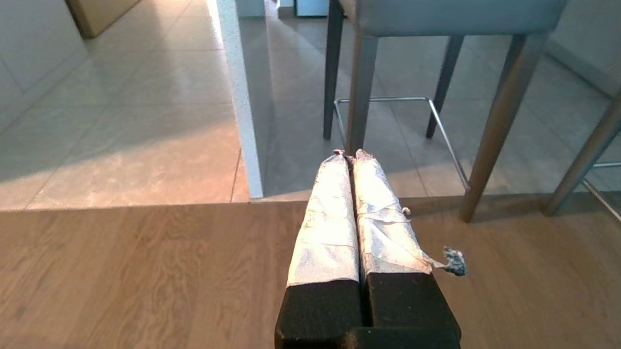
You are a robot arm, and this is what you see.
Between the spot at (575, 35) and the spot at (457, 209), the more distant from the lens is the spot at (575, 35).
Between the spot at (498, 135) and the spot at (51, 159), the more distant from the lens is the spot at (51, 159).
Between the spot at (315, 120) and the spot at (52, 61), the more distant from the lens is the spot at (52, 61).
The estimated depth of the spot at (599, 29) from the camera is 1.45 m.
